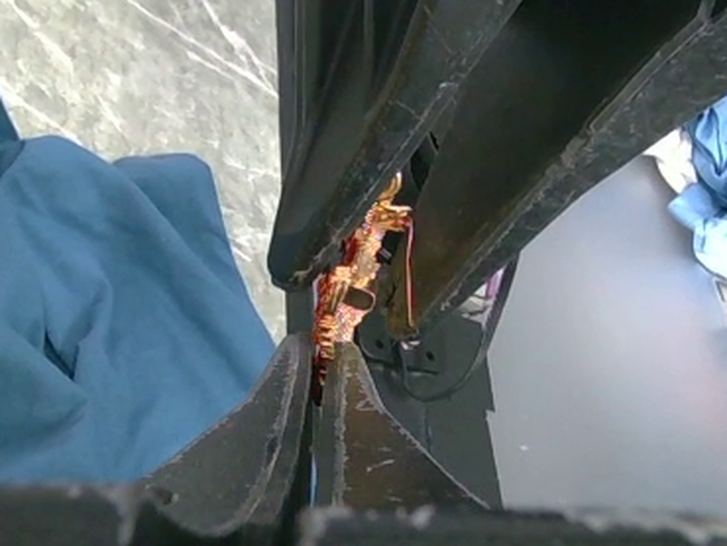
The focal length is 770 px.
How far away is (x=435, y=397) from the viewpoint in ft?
1.56

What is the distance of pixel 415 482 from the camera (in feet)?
0.27

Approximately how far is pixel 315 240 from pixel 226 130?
1.226ft

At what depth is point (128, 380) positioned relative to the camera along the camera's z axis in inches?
13.77

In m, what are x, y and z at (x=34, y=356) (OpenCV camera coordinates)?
(-0.127, 0.032, 0.296)

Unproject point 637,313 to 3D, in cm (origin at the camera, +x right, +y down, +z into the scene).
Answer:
(24.4, 3.6, 68.5)

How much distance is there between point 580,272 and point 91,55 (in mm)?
424

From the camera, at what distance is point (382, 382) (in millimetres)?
458

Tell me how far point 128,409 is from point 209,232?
0.12 metres

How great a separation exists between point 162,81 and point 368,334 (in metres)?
0.20

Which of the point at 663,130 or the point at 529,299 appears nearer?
the point at 663,130

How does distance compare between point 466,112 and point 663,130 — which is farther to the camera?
point 466,112

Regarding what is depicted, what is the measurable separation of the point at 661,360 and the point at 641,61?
1.976 feet

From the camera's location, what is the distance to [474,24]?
11.0cm

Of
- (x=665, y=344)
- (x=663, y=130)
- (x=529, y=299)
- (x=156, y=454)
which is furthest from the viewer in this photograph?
(x=665, y=344)

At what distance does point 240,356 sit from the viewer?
1.298 feet

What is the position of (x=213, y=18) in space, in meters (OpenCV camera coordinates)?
(-0.103, -0.175, 0.526)

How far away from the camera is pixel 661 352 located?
2.218 feet

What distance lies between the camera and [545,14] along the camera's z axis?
0.14 metres

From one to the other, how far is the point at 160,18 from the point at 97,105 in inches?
3.80

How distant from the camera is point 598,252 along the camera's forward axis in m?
0.69

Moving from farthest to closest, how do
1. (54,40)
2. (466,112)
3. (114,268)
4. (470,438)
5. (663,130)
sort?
(470,438)
(54,40)
(114,268)
(466,112)
(663,130)

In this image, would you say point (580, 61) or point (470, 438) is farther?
point (470, 438)
